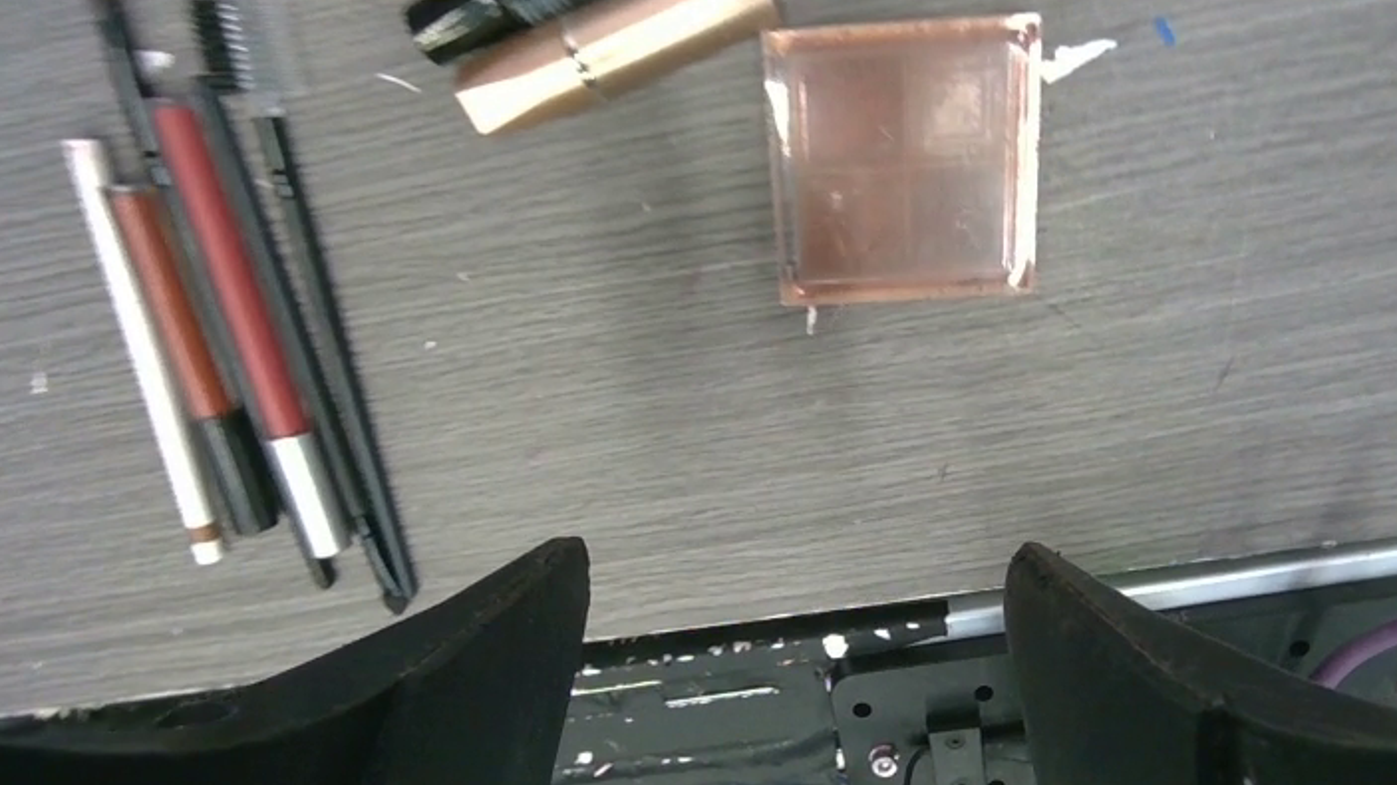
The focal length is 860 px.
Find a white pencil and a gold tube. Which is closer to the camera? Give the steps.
White pencil: at (84, 150), depth ~ 22.7 cm
Gold tube: at (674, 18), depth ~ 19.7 cm
Compare the depths: 19.7 < 22.7
Answer: gold tube
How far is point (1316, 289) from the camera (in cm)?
23.6
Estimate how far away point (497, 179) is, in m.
0.231
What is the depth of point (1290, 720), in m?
0.071
